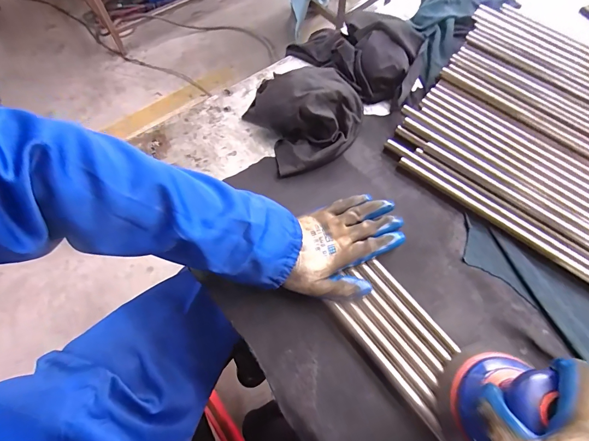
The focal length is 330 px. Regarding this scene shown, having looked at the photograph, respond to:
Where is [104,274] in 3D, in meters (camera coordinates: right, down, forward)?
(-0.653, 0.185, 1.128)

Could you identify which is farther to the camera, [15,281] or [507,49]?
[15,281]

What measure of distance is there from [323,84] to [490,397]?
0.413 meters

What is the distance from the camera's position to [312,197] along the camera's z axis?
45.4 cm

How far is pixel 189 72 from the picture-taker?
1564 mm

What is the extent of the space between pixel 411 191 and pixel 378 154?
0.073 m

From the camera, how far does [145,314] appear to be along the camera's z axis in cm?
46.4

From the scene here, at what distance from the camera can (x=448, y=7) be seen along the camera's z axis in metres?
0.595

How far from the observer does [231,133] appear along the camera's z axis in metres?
0.488

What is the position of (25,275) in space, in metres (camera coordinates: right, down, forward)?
(-0.905, 0.185, 1.106)

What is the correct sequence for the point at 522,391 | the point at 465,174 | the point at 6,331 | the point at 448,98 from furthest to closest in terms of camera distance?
the point at 6,331 > the point at 448,98 > the point at 465,174 > the point at 522,391

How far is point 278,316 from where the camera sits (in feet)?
1.223

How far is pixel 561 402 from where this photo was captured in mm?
247

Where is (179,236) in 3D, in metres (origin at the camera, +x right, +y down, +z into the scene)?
(-0.100, 0.014, 0.286)

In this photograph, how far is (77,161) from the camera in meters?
0.254

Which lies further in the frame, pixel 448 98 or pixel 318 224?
pixel 448 98

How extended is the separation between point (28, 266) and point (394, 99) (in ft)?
4.143

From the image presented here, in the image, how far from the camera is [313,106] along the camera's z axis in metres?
0.457

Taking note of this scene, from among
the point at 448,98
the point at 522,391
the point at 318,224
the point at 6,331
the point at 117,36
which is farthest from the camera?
the point at 117,36

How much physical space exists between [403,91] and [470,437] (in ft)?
1.455

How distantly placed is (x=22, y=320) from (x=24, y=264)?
0.610 ft

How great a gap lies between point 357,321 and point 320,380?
0.248 feet
